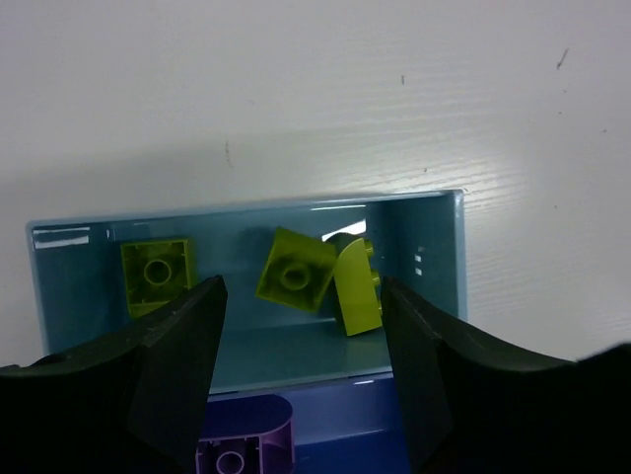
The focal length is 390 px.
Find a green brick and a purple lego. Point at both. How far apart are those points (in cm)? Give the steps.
Green brick: pixel (297, 276), depth ≈ 18.8 cm
Purple lego: pixel (246, 438), depth ≈ 18.5 cm
Gap in the image plane ≈ 8.2 cm
Depth gap = 18.8 - 18.5 = 0.3 cm
Distance = sqrt(gap in the image plane^2 + depth gap^2) = sqrt(8.2^2 + 0.3^2) = 8.2 cm
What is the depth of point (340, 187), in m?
0.224
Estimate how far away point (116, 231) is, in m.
0.205
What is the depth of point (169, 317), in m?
0.101
